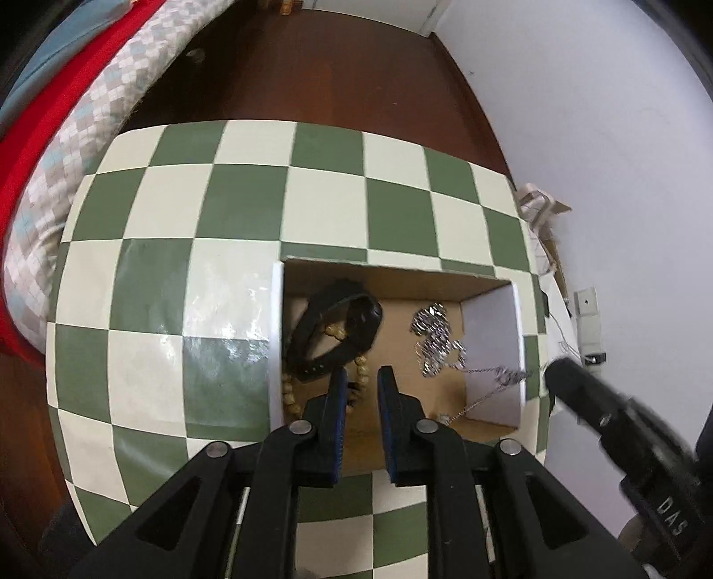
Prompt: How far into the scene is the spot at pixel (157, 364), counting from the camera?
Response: 166 mm

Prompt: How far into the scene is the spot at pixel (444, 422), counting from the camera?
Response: 223 mm

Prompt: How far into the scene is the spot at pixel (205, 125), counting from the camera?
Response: 213 mm

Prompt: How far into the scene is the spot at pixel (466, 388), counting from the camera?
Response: 241 mm

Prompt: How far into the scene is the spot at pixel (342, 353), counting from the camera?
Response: 200 mm

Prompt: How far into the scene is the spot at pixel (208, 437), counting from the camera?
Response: 167 mm

